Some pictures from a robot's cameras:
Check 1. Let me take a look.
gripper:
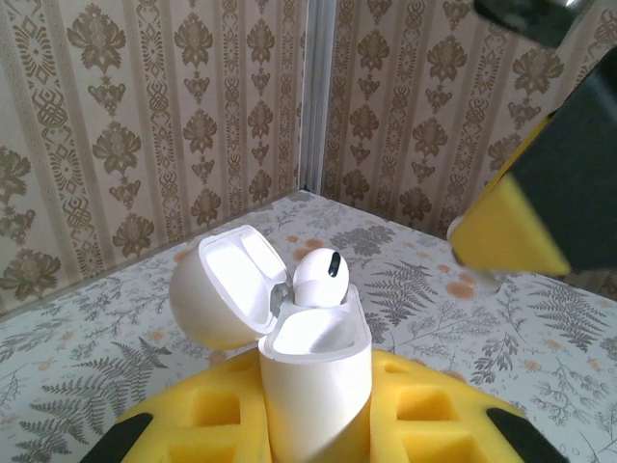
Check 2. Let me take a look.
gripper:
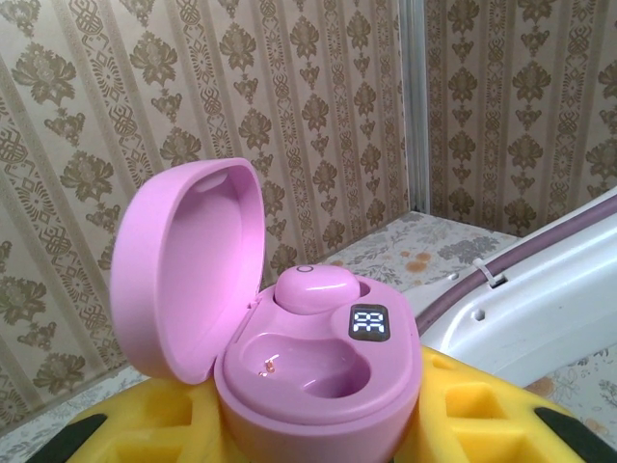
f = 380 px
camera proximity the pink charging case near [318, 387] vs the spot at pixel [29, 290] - The pink charging case near [318, 387]
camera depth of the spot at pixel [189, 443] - 5.6 cm
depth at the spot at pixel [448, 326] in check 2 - 17.7 cm
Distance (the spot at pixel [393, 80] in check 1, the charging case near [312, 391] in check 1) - 72.7 cm
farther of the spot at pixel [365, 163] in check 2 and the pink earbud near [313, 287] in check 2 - The spot at pixel [365, 163] in check 2
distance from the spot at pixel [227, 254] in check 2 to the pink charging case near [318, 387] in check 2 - 4.2 cm
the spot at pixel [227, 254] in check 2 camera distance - 9.7 cm
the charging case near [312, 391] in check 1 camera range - 6.0 cm
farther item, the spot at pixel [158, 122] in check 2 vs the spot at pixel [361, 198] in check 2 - The spot at pixel [361, 198] in check 2
